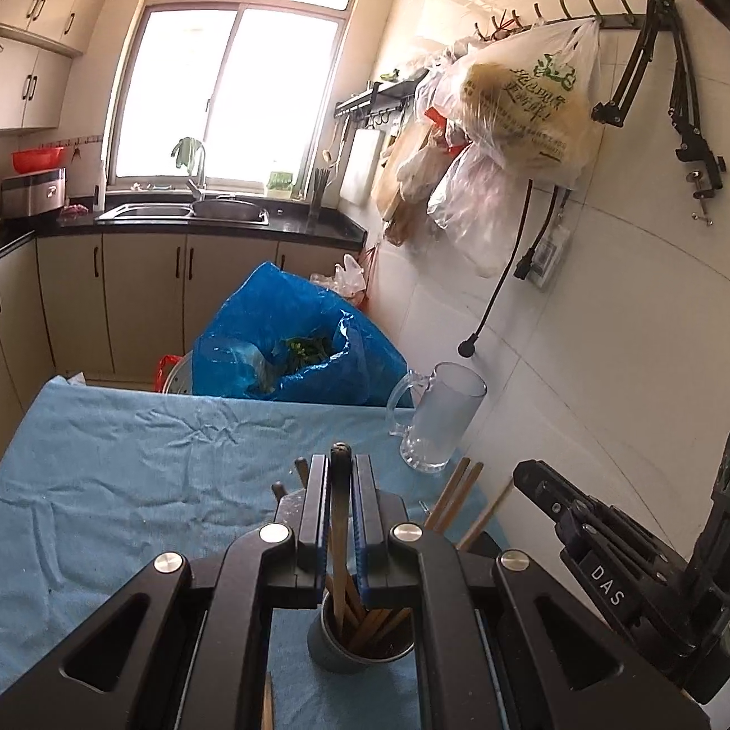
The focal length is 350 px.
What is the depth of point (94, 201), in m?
1.176
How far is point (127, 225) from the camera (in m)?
1.062
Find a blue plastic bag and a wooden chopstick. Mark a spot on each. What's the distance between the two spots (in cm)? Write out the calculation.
Blue plastic bag: pixel (239, 356), depth ≈ 71.0 cm
Wooden chopstick: pixel (448, 490), depth ≈ 24.2 cm
Offset across the image ≈ 32.3 cm
Depth offset = 71.0 − 24.2 = 46.8 cm
Straight-line distance = √(offset across the image² + depth offset²) = √(32.3² + 46.8²) = 56.9 cm
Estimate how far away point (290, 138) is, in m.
1.536
